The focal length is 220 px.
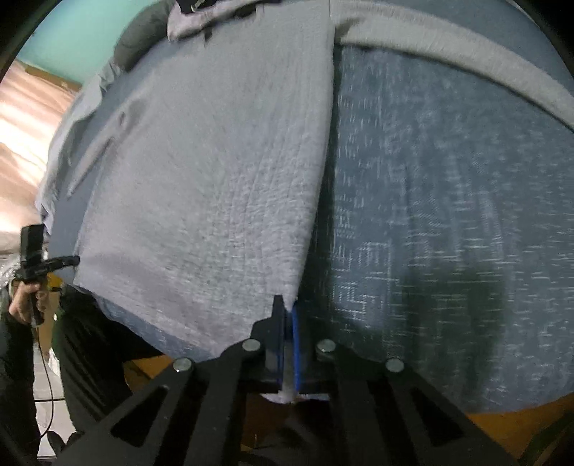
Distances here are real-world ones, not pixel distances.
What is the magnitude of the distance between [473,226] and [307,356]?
141 millimetres

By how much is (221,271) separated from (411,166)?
177 mm

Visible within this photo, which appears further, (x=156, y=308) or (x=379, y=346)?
(x=156, y=308)

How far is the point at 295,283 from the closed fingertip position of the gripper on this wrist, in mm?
23

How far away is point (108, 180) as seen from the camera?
0.34 meters

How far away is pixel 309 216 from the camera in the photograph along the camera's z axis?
15.9 cm

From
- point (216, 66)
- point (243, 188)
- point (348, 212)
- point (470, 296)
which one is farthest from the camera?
point (216, 66)

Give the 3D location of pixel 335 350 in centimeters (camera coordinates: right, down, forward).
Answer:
(2.0, 4.2, 8.2)

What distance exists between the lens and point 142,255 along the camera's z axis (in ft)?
0.75

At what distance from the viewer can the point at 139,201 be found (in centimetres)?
26.6

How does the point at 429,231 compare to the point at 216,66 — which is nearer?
the point at 429,231

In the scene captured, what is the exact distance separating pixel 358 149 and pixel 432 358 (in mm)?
170

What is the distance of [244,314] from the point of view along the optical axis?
16.5 centimetres

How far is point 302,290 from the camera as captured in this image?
15.9 cm

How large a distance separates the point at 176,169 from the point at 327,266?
0.22 metres

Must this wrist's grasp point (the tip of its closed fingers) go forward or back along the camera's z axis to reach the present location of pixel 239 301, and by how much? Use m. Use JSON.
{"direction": "forward", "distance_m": 0.041}

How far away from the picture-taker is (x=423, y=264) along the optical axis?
0.13 metres

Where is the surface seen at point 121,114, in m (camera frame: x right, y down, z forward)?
(-0.417, -0.336, 0.364)

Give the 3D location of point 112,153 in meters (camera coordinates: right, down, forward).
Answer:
(-0.383, -0.205, 0.343)

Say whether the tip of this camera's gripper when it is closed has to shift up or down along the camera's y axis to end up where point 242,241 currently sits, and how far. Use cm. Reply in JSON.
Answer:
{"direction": "up", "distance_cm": 4.1}

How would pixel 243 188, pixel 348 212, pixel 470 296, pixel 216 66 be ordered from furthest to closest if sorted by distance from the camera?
pixel 216 66
pixel 243 188
pixel 348 212
pixel 470 296

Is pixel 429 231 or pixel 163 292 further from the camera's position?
pixel 163 292

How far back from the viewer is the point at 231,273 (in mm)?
179

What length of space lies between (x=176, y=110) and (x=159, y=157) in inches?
3.74

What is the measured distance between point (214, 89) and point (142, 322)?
33.8 centimetres

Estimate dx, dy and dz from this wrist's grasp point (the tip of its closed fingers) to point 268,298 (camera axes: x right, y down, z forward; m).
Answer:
(-0.014, 0.001, 0.030)

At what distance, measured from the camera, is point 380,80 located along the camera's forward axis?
0.17 meters
